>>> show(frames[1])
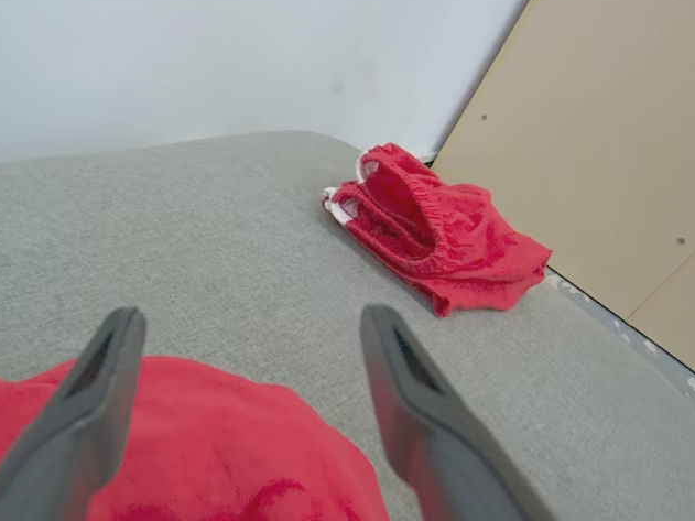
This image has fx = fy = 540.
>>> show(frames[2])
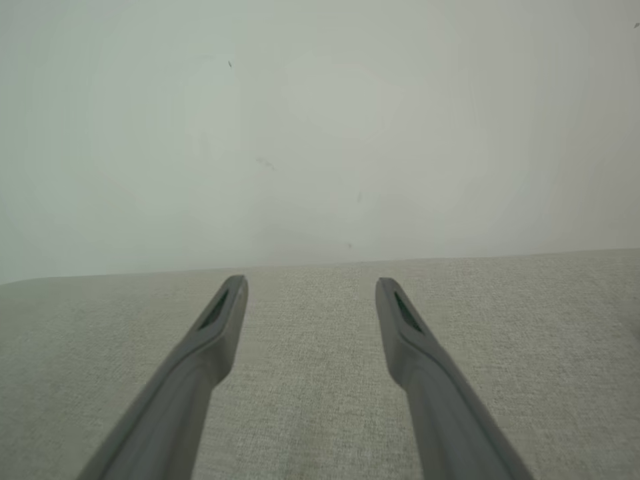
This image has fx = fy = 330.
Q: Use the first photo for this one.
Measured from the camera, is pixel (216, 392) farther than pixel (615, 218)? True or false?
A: false
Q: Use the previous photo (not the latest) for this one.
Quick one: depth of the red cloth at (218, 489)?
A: 0.159 m
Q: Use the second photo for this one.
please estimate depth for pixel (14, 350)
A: 0.278 m
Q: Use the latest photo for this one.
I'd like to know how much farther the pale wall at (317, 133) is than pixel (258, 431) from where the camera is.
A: 0.356 m
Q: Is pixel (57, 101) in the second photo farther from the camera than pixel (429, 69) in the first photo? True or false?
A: false
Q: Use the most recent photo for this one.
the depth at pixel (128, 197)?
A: 0.663 m
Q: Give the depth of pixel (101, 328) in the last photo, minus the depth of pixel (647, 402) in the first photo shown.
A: -0.119 m
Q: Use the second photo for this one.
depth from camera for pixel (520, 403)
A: 0.166 m
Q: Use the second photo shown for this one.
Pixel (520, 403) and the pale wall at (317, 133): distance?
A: 0.456 m
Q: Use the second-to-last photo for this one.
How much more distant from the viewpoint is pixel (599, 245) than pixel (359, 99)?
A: 0.170 m
